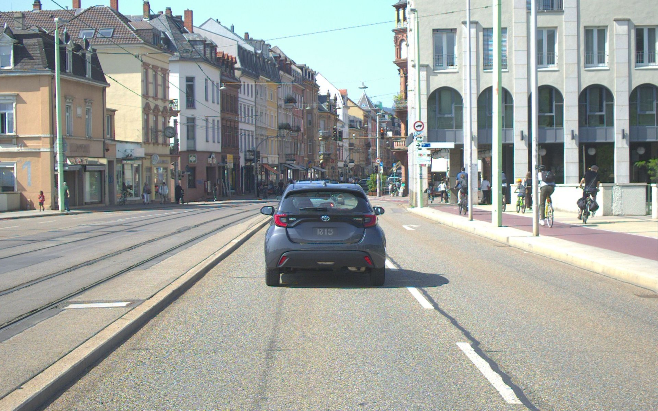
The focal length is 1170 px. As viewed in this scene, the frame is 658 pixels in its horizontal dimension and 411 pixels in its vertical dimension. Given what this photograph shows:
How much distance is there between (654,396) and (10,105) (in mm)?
65483

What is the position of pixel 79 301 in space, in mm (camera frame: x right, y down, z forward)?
(-2967, 1201, 14093)

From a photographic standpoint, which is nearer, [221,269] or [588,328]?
[588,328]

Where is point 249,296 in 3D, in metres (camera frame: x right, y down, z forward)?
(-1.01, 1.24, 15.35)

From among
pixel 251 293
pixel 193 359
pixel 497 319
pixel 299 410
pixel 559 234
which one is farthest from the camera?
pixel 559 234

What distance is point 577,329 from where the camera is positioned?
1214cm

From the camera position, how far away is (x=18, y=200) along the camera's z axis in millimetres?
67623

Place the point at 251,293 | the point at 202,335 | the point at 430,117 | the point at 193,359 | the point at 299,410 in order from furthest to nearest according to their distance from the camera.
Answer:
the point at 430,117 → the point at 251,293 → the point at 202,335 → the point at 193,359 → the point at 299,410

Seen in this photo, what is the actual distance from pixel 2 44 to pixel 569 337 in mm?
63376

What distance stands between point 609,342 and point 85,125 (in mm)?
65428

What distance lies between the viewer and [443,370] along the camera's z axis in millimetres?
9449

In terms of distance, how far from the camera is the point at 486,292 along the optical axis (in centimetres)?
1617

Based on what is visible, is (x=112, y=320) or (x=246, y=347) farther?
(x=112, y=320)

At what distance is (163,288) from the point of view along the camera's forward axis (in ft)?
51.2

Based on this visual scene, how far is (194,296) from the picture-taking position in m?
15.3

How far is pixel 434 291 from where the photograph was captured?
16.1 meters

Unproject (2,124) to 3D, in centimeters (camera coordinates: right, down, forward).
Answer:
(-1934, -457, 6994)

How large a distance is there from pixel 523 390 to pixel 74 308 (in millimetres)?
6550

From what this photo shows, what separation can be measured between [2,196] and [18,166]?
499cm

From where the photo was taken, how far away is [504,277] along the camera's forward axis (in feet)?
61.3

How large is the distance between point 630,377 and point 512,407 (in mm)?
1565

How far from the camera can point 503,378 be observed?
9.04 meters

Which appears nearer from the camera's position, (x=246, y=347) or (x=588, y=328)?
(x=246, y=347)
